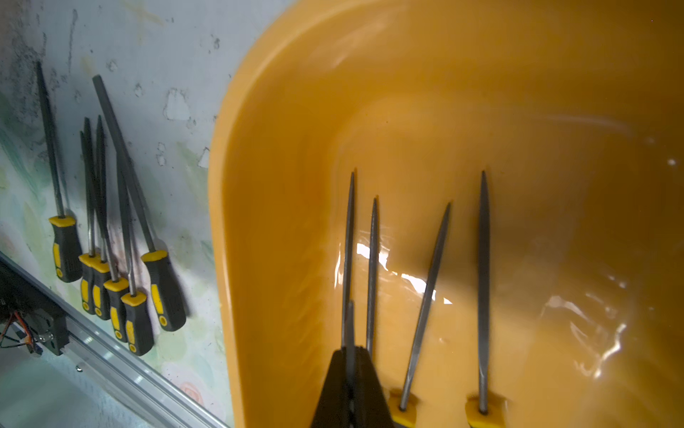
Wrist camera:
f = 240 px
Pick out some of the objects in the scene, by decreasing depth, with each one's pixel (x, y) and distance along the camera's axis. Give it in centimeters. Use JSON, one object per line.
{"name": "black yellow handled file", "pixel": [67, 248], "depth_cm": 22.0}
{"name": "black yellow handled file", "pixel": [139, 332], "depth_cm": 21.8}
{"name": "black yellow handled file", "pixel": [87, 261], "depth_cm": 21.4}
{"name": "black yellow handled file", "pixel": [102, 274], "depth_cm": 21.1}
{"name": "black yellow handled file", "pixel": [115, 291], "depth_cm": 21.0}
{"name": "black yellow handled file", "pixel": [167, 297], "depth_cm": 18.8}

